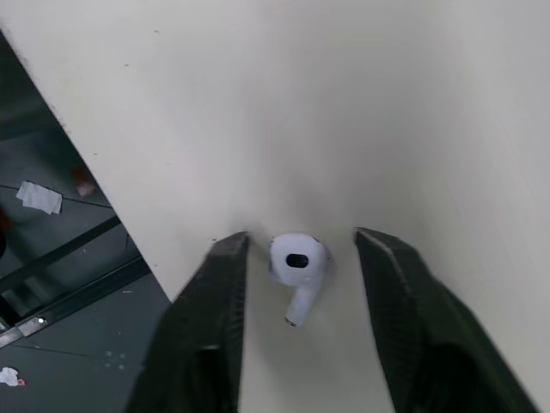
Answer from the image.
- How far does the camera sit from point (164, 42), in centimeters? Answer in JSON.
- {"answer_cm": 8.7}
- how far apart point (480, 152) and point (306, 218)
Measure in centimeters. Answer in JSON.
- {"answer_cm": 5.3}
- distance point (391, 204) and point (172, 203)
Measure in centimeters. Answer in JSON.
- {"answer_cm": 6.5}
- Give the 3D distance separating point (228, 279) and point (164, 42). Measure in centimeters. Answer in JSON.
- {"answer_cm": 6.3}
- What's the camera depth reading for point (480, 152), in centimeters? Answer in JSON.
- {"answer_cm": 9.5}
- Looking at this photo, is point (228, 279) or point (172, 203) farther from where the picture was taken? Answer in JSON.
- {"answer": "point (172, 203)"}
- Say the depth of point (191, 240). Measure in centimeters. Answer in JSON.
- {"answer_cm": 10.3}
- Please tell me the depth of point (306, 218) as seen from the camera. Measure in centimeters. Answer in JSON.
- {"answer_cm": 10.0}
